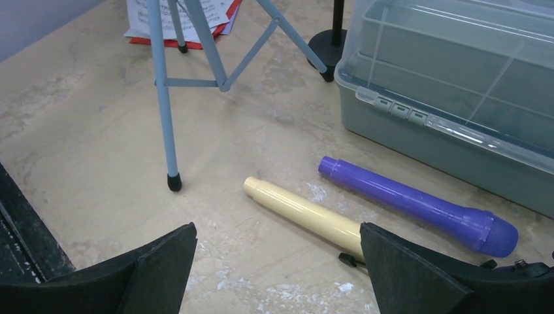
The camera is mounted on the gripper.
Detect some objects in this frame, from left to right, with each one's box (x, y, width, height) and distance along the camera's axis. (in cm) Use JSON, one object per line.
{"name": "red folder", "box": [129, 0, 113, 50], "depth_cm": 61.8}
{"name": "blue metal tripod", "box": [148, 0, 180, 192], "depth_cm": 32.3}
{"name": "cream cylindrical tube", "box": [243, 177, 121, 84], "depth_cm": 33.0}
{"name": "black round stand", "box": [308, 0, 39, 82], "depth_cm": 52.0}
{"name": "purple microphone", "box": [319, 156, 200, 102], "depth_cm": 30.2}
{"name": "clear plastic storage box", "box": [334, 0, 220, 217], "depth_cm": 26.9}

